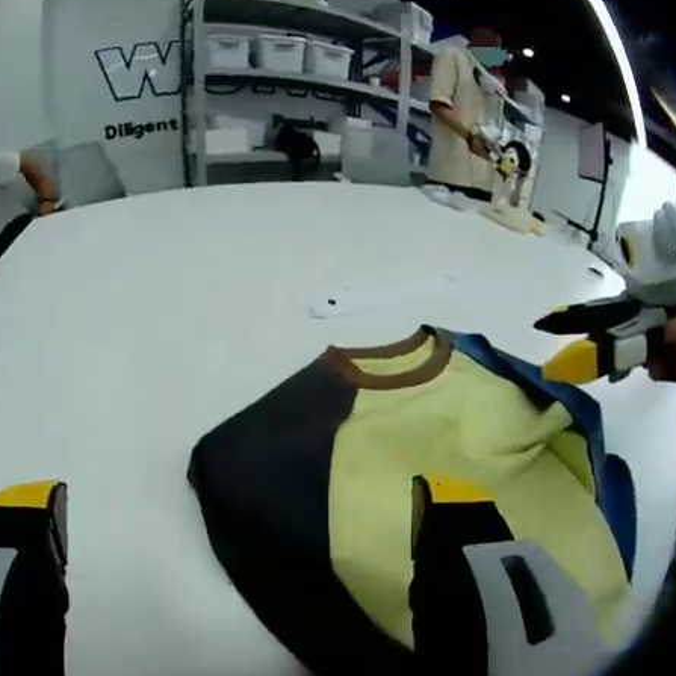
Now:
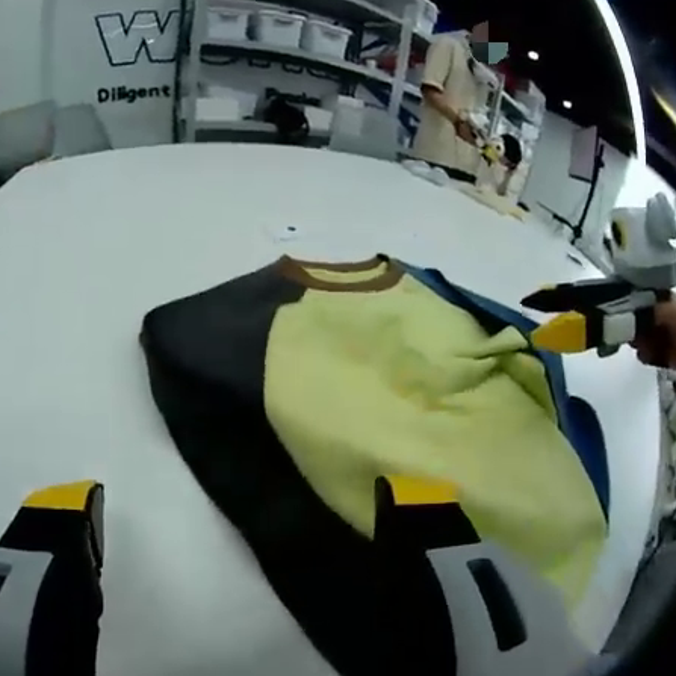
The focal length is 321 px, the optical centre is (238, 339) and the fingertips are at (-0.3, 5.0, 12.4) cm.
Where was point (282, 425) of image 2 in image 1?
[349, 573]
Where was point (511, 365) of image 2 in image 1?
[557, 443]
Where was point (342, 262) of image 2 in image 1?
[388, 343]
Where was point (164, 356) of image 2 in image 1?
[220, 505]
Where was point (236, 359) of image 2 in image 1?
[296, 494]
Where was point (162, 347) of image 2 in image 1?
[217, 491]
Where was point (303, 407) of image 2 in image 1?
[367, 546]
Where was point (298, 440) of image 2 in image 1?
[366, 586]
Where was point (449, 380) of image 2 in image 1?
[502, 478]
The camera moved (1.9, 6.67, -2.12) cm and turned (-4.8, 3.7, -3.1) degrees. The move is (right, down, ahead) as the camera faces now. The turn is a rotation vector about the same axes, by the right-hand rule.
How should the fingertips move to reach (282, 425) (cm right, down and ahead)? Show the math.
Same point in image 1: (349, 573)
Lens distortion: too large to triangulate
Depth ≈ 15.9 cm
Right of the camera = (x - centre x) * depth / focal length = (282 - 238) * 15.9 / 321 = 2.2 cm
Down from the camera = (y - centre y) * depth / focal length = (425 - 339) * 15.9 / 321 = 4.3 cm
From the fingertips = (right, down, depth) - fingertips = (2.2, 4.3, 15.9) - (-0.3, 5.0, 12.4) = (2.5, -0.7, 3.5) cm
Would closing now pinch that exact spot? no
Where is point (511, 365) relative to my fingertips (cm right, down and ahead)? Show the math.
Same point in image 1: (557, 443)
Lens distortion: too large to triangulate
Depth ≈ 20.1 cm
Right of the camera ≈ 23.6 cm
Down from the camera ≈ 2.2 cm
From the fingertips = (right, down, depth) - fingertips = (23.6, 2.2, 20.1) - (-0.3, 5.0, 12.4) = (23.9, -2.8, 7.7) cm
Would closing now pinch that exact spot? no
